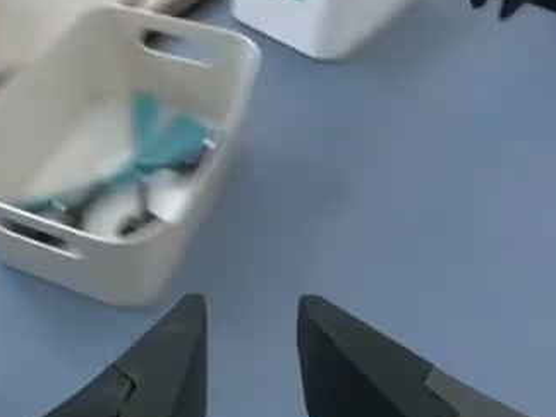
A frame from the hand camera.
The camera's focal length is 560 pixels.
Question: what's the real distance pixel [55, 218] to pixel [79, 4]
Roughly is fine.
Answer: 189 centimetres

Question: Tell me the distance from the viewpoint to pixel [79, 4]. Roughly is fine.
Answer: 198 centimetres

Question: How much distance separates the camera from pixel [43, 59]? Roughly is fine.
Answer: 36 centimetres

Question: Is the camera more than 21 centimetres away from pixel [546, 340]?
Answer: yes

